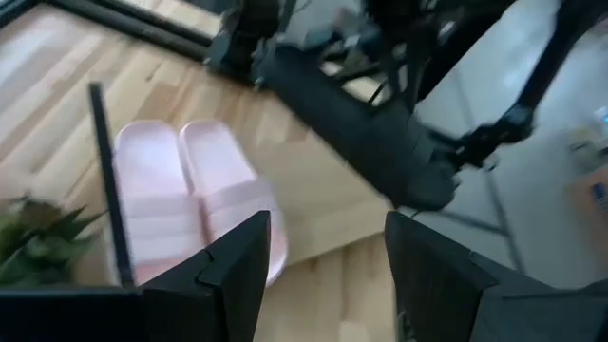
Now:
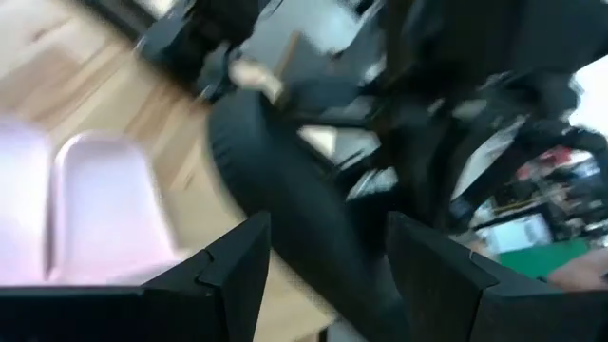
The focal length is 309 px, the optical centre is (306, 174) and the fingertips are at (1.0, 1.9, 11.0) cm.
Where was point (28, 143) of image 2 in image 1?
[163, 134]
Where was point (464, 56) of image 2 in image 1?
out of view
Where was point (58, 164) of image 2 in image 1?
[182, 141]
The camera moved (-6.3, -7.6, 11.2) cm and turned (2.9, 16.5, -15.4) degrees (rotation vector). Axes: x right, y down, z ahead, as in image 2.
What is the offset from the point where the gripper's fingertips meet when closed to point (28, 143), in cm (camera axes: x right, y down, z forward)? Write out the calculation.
Same point in image 1: (163, 134)
Lens distortion: small
Without the rotation = (163, 134) rotated by (-2.9, -16.5, 15.4) degrees = (56, 87)
Parallax in y = 87 - 143 = -56 px
Pixels from centre = 87 - 174 = -87 px
Depth = (focal length * move down - pixels from centre * move ahead) / parallax = (309 * (-7.6) - (-87) * 11.2) / (-56) = (-2348.4 - (-974.4)) / (-56) = -1374 / (-56) = 24.5 cm
Right of the camera: about -22.4 cm
Down from the camera: about -2.4 cm
From the fingertips = (right, down, depth) - fingertips = (-22.4, -2.4, 24.5) - (1.0, 1.9, 11.0) = (-23.4, -4.3, 13.5) cm
Between the fingers? no
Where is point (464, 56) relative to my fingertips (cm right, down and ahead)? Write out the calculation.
Same point in image 1: out of view, so can't triangulate
Depth: about 15.7 cm
Right of the camera = (x - centre x) * depth / focal length = (464 - 306) * 15.7 / 309 = 8.0 cm
Down from the camera = (y - centre y) * depth / focal length = (56 - 174) * 15.7 / 309 = -6.0 cm
From the fingertips = (right, down, depth) - fingertips = (8.0, -6.0, 15.7) - (1.0, 1.9, 11.0) = (7.0, -7.9, 4.7) cm
Between the fingers? no
